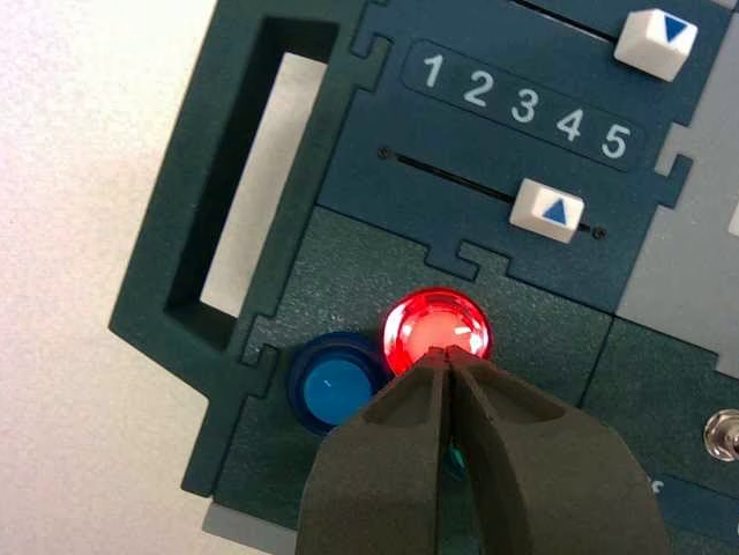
Looking at this photo, what's the depth of the glowing round red button at (437,330)? I need it in cm. Tell me briefly. Answer: That's 14.7 centimetres.
Range to the round blue button at (336,387)? I need it in cm. Tell me briefly. Answer: Somewhere near 14.7 centimetres.
Give me the range from the camera to point (637,333). I need it in cm. Tell me briefly. Answer: Around 15.0 centimetres.
Is it more than 7.1 centimetres from the camera to point (431,161)? Answer: Yes
I want to know how far point (25,474) is from the camera. I need it in cm. Tell me briefly. Answer: 25.7 centimetres from the camera.
Point (381,498) — depth? I need it in cm. Tell me briefly. Answer: Point (381,498) sits about 7.0 centimetres away.
Which is farther from the spot the photo was taken from, point (508,246) or point (627,470)? Tell me briefly. Answer: Point (508,246) is farther.
Depth to point (633,498), please. I need it in cm. Tell me briefly. Answer: Roughly 6.7 centimetres.
